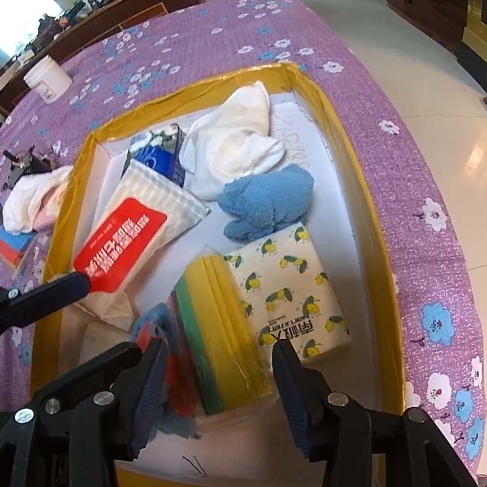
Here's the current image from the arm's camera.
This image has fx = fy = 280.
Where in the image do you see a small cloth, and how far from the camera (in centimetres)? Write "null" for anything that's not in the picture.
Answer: <268, 206>, 14.6 centimeters
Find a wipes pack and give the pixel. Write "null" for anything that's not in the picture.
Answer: <136, 236>
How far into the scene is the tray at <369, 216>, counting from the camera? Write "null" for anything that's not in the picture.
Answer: 12.4 centimeters.
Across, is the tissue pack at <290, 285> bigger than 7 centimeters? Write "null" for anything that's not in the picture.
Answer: No.
